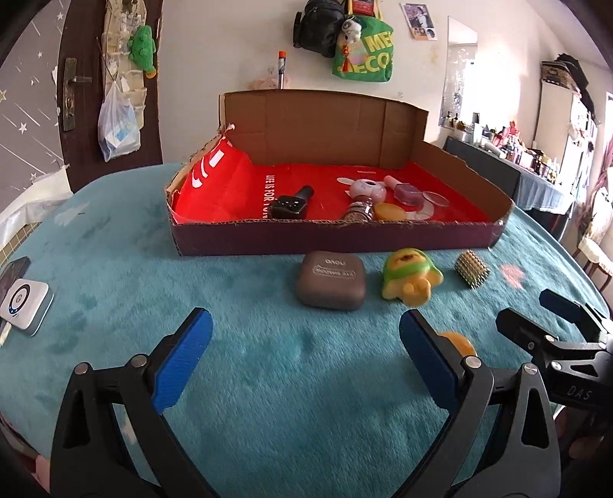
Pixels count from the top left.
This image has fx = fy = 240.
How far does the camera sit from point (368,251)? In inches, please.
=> 8.3in
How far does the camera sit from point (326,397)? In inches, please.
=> 4.2in
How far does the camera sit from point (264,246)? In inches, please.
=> 7.5in
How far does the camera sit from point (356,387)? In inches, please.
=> 4.4in
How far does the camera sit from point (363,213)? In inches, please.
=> 8.6in
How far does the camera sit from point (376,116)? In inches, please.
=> 14.3in
